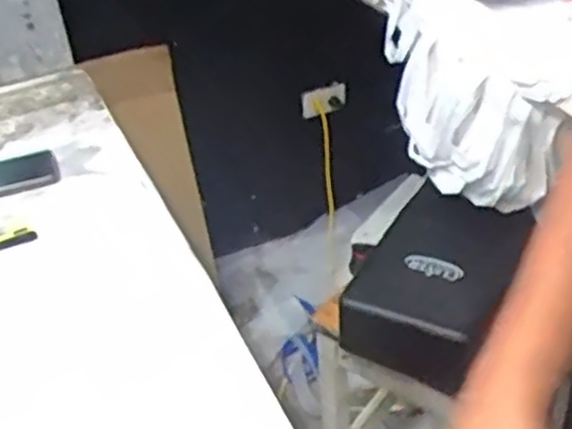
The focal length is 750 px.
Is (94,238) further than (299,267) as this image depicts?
No

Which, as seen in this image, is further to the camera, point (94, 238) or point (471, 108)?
point (471, 108)

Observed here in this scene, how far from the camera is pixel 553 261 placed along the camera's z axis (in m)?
0.39

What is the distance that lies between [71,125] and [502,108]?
23.62 inches

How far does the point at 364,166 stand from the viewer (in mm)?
2025

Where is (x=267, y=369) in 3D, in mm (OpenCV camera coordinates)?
(-41, 350, 1695)

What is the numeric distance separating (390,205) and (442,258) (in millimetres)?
920

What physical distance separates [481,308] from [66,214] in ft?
1.86

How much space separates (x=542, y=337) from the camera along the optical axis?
0.38 meters

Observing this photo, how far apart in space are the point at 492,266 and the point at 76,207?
0.58 m

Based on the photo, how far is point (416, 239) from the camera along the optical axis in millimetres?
1128

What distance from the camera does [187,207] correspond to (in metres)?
1.86

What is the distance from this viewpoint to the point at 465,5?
1.14 metres

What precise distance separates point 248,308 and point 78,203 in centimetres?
99.5

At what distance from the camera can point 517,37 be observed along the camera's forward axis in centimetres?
104.7

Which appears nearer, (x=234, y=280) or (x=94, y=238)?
(x=94, y=238)

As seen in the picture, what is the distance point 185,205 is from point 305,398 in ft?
1.85

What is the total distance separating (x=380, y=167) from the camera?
2.04 meters

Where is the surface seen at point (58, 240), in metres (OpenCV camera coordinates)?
(-0.261, 0.030, 0.857)

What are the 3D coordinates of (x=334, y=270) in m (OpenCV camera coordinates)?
(0.127, 0.146, 1.982)

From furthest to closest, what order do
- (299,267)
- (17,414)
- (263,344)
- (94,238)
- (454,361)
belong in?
(299,267), (263,344), (454,361), (94,238), (17,414)

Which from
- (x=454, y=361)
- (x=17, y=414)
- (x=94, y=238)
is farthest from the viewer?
(x=454, y=361)

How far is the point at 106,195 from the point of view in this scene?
0.91 meters
